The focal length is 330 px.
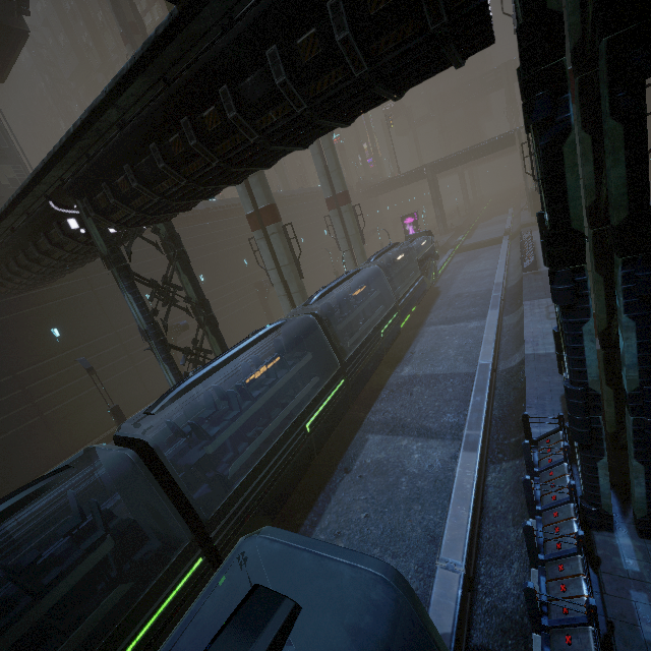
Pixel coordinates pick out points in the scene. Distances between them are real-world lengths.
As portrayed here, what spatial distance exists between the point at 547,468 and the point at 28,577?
1219cm

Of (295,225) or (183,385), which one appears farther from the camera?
(295,225)

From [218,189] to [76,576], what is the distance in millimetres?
10376

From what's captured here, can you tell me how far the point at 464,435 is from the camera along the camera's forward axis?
457 inches

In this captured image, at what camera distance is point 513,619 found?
672cm

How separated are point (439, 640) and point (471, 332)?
1958 centimetres

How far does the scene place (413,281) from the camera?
81.5ft

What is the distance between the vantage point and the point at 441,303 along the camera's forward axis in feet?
90.8

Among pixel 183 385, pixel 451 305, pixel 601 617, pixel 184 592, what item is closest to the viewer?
pixel 601 617

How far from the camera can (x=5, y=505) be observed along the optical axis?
6191 millimetres

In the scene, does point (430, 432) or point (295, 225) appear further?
point (295, 225)

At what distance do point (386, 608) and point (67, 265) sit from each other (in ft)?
60.0

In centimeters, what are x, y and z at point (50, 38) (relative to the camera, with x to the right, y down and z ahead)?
(-5257, -5490, 6219)

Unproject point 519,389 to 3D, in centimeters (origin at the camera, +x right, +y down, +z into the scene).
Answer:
(786, 258, 1320)

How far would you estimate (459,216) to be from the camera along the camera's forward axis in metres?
77.0

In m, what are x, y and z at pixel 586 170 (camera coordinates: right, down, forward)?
(5.45, -3.24, 6.80)

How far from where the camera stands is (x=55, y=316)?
2080cm

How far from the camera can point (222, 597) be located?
964 cm

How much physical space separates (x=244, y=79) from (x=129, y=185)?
4.73 m

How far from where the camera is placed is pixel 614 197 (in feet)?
15.9

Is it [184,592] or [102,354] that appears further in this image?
[102,354]

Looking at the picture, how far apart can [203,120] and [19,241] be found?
38.9 feet

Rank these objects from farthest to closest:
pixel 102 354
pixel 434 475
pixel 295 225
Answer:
pixel 295 225
pixel 102 354
pixel 434 475
